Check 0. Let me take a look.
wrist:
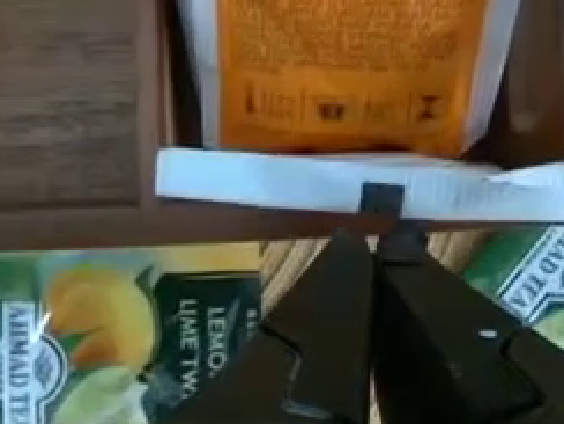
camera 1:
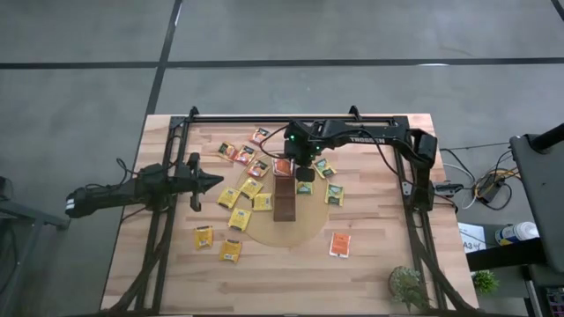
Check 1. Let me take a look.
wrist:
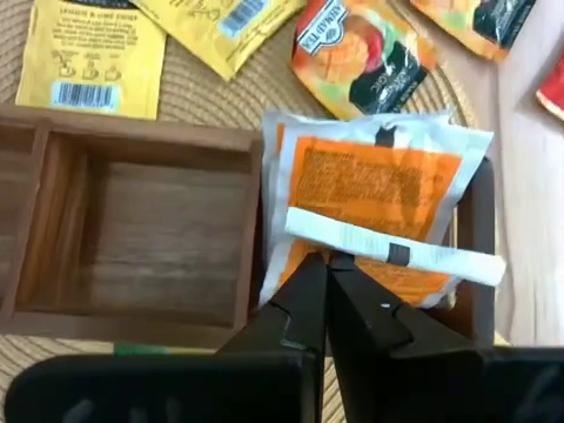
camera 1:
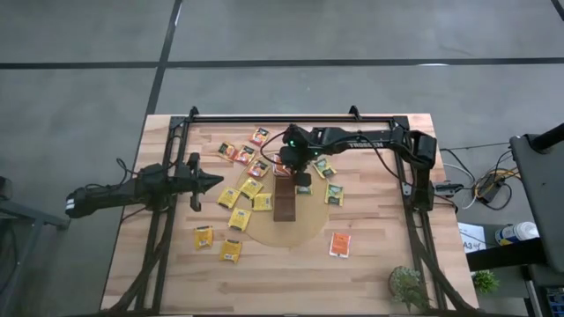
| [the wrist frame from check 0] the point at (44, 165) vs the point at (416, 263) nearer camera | point at (416, 263) |
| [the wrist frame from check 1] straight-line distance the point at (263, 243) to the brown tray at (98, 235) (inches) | 3 |
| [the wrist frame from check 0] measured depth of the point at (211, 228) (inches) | 6 |
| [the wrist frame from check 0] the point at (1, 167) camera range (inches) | 7 |
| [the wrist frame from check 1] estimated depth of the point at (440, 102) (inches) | 8 |
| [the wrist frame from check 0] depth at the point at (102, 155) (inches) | 7 |
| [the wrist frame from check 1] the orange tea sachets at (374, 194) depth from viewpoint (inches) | 5 |
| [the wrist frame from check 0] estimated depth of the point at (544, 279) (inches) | 7 |
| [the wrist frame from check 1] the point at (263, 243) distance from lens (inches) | 6 |
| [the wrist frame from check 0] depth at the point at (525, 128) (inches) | 6 |
